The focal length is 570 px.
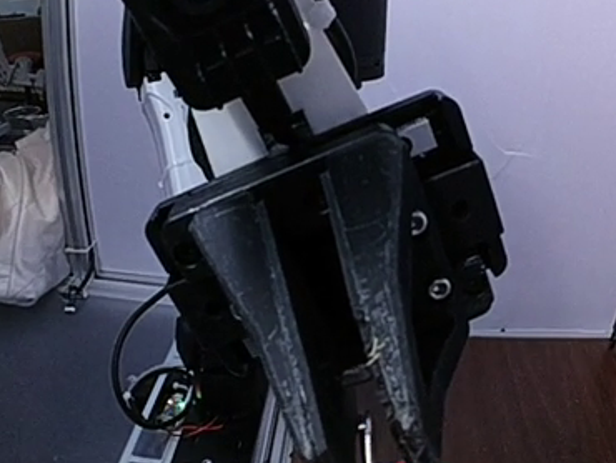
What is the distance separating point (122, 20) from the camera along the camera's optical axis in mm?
593

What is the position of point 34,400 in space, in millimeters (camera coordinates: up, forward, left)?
(-175, 524, 285)

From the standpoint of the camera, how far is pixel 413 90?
23.84 inches

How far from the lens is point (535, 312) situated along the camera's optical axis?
0.695 m

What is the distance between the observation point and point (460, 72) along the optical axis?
0.591 m

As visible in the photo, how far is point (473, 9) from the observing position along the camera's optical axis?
557 mm

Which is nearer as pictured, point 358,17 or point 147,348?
point 358,17

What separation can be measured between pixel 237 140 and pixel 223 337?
2.42 inches

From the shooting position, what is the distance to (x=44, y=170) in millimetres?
690

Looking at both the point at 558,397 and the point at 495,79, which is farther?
the point at 495,79

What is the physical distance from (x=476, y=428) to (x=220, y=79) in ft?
1.593

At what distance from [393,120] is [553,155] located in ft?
1.734

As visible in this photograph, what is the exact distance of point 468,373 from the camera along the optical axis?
59.1 centimetres

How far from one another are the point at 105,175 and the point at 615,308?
2.270 feet

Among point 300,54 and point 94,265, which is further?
point 94,265

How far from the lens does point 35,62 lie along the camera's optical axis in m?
1.111

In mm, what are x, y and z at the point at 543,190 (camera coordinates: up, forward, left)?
(47, 636, -282)

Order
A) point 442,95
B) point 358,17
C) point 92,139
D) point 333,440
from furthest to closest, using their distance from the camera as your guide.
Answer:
point 92,139 > point 358,17 > point 442,95 > point 333,440

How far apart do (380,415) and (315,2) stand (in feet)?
0.357

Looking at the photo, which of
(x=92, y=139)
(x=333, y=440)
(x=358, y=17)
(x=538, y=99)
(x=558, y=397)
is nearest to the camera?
(x=333, y=440)

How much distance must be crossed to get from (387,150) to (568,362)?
1.869ft

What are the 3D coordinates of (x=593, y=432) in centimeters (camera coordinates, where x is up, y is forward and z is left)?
(-20.9, 49.9, -28.4)

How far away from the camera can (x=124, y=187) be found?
689mm
